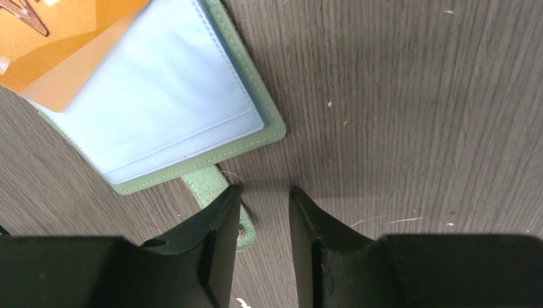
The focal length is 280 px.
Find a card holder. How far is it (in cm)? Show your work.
Location: (170, 110)
Edges: (120, 39), (189, 171)
Size in pixels = √((189 - 120)² + (171 - 39)²) = 149 px
Actual size ≈ 6.2 cm
Distance = focal length · actual size / size in pixels = 280 · 6.2 / 149 = 11.7 cm
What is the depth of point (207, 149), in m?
0.12
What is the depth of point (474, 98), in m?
0.11
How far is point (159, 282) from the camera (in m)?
0.05
